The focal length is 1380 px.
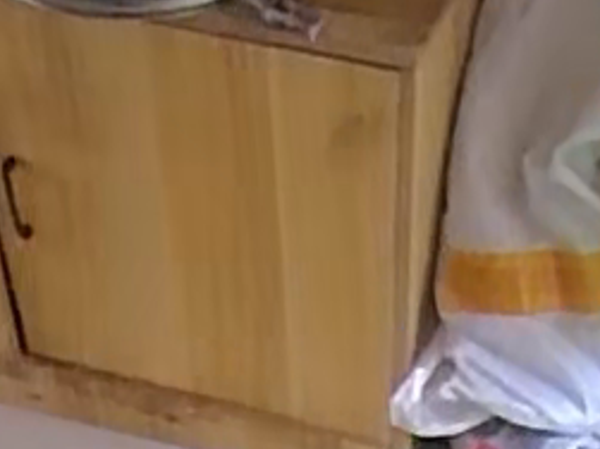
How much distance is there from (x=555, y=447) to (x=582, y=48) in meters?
0.45

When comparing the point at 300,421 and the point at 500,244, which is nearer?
the point at 500,244

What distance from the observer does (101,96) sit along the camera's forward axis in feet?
4.41

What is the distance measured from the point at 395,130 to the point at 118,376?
57.0 cm

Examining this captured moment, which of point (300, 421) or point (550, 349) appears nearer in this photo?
point (550, 349)

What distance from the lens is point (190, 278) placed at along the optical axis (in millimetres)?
1525

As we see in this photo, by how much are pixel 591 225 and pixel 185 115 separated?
43.5cm

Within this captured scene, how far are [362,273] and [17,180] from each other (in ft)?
1.22

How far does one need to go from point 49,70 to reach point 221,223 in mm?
241

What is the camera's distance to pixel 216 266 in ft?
4.93

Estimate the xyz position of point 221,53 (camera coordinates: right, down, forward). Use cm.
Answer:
(-6.9, -15.1, 124.8)

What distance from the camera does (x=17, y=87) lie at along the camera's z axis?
53.64 inches

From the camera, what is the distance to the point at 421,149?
1.31m

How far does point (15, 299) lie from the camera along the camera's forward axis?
1.62 meters

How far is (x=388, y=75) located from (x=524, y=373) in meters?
0.39

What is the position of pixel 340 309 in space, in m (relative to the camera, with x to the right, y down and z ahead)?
(0.044, 0.092, 1.497)

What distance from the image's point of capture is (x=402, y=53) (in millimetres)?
1210

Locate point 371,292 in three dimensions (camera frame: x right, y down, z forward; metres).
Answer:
(0.076, 0.072, 1.463)

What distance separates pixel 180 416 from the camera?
1.69 m

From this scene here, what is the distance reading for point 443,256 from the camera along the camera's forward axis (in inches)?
56.10
